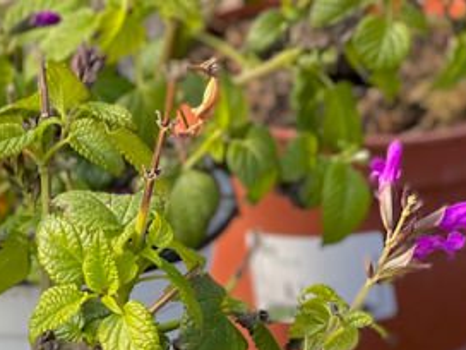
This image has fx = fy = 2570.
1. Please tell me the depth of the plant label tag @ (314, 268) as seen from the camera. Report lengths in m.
1.52 m
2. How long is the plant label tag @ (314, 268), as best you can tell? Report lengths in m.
0.09 m
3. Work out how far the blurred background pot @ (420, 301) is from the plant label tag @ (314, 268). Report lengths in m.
0.09 m
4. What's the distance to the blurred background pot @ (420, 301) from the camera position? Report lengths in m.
1.57 m
